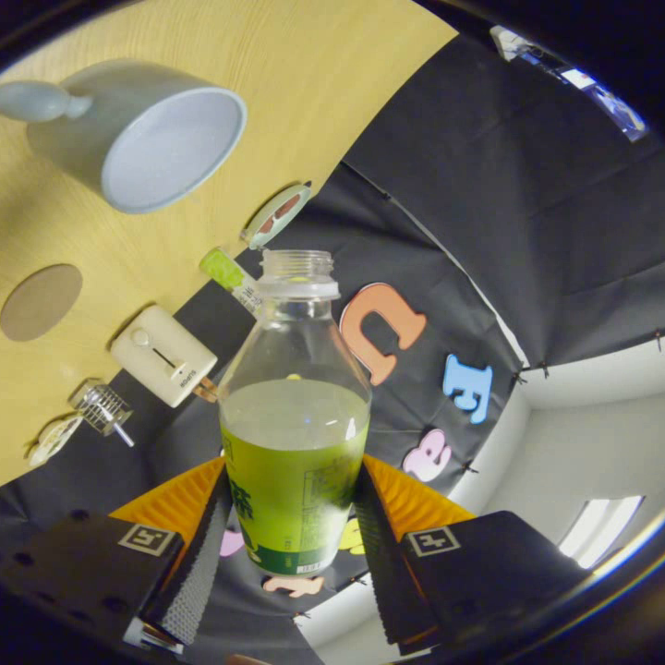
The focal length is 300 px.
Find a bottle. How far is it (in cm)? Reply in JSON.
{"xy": [295, 389], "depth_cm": 9.8}
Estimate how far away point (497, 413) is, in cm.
121.6
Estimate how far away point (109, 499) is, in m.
0.60
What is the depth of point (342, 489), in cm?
10.6
